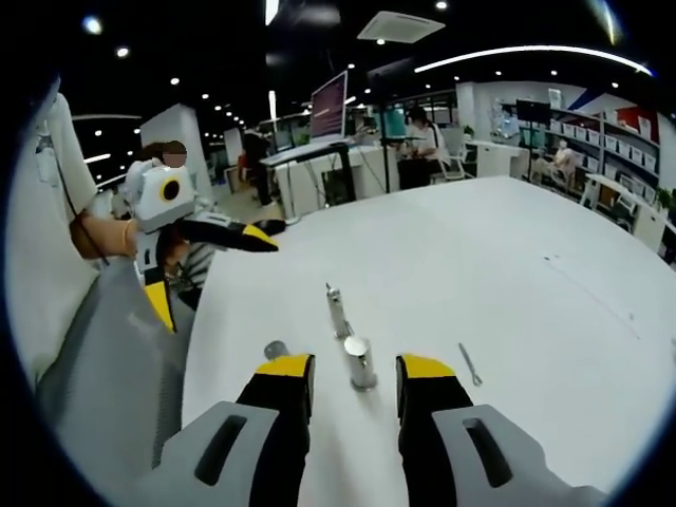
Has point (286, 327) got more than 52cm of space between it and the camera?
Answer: no
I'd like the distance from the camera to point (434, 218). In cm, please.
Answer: The depth is 47.7cm.
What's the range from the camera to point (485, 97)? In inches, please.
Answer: Close to 147.7in.
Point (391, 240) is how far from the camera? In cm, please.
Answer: Estimated at 41.2cm.
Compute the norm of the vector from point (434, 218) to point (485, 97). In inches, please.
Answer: It's about 239.6in.
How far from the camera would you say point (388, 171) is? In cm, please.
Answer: It's roughly 188.1cm from the lens.
